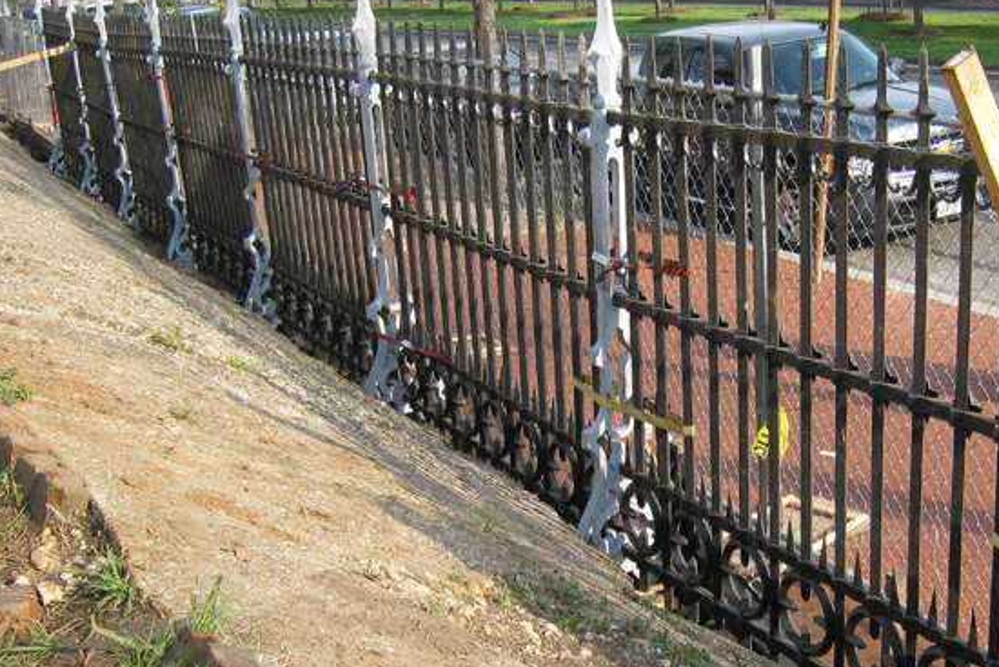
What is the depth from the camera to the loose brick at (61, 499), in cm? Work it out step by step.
Opposite edges: (27, 509), (90, 492)
Actual span across the line of sight ≈ 19.7 cm
Apparent span = sqrt((90 - 27)^2 + (509 - 492)^2) = 65 px
Focal length ≈ 1270 px
Depth = focal length * actual span / apparent span = 1270 * 19.7 / 65 = 384.9 cm
